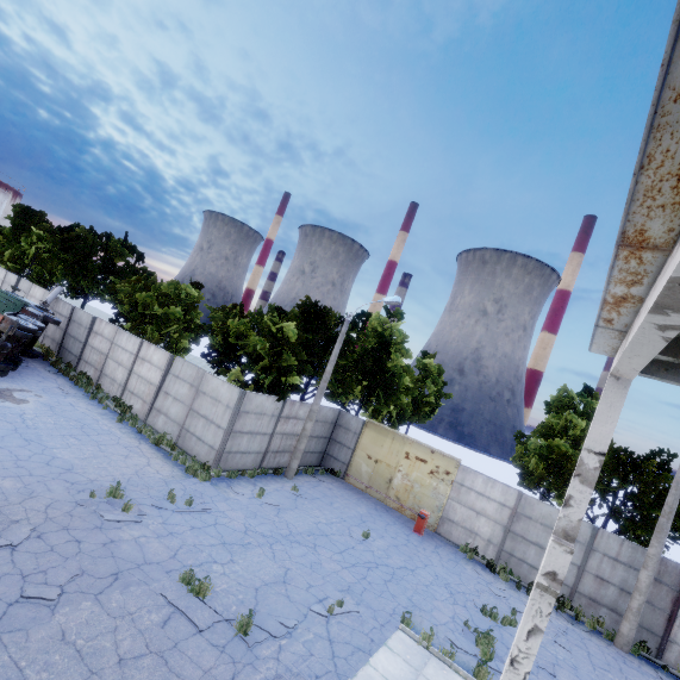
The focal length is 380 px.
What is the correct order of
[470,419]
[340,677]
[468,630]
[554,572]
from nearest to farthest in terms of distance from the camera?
[554,572], [340,677], [468,630], [470,419]

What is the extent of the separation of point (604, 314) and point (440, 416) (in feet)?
257

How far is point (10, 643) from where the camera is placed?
19.6ft

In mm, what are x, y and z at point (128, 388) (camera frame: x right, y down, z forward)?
(-11541, 2705, 20424)

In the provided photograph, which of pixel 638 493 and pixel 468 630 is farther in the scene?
pixel 638 493

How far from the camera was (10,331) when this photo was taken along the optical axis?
17.3 metres

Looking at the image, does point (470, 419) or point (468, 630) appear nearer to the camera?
point (468, 630)

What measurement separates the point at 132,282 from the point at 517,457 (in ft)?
94.2

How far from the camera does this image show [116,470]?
42.8 feet

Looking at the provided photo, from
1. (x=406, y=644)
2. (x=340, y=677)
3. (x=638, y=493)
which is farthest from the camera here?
(x=638, y=493)

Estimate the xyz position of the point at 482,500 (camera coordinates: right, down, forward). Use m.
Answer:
(6.95, 7.88, 18.40)

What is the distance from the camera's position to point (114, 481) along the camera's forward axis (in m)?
12.3

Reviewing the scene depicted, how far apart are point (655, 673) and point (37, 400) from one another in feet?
86.9

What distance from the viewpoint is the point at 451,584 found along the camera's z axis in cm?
1415

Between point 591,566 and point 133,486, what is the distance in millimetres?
18287

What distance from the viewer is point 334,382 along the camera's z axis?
22398 mm

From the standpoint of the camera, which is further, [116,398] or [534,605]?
[116,398]

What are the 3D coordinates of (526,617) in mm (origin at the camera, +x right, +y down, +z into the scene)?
(2855, 4257, 5720)

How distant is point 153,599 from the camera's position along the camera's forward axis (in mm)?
8011

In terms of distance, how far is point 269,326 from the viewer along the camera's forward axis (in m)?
20.8

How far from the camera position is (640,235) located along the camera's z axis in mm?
3141

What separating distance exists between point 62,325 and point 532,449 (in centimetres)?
3581

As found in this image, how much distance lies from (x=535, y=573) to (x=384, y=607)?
379 inches
